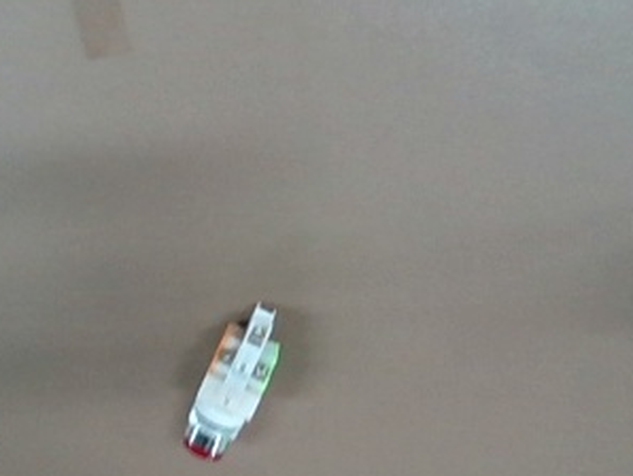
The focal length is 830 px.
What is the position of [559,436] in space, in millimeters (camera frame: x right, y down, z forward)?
(132, 109, 449)

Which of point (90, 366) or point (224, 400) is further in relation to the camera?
point (90, 366)

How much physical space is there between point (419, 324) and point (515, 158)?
9.7 cm

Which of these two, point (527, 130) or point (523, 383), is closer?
point (527, 130)

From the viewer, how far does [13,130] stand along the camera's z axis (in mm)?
411

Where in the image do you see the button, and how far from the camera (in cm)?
(228,389), 40.7 cm

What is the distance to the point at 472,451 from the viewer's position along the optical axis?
1.479 feet

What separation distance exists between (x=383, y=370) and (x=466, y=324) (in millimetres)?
50

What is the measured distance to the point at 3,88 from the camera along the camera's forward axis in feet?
1.333

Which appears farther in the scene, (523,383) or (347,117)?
(523,383)

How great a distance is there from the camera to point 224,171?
0.416 meters

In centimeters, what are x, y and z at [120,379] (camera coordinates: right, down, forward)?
(-10.7, 7.7, 44.2)

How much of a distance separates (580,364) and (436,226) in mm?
109

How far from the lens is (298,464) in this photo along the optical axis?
453 millimetres

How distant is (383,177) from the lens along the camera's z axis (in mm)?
417

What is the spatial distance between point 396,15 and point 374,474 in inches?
9.60

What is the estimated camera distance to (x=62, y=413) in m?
0.447

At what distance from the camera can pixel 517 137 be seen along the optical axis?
412 mm
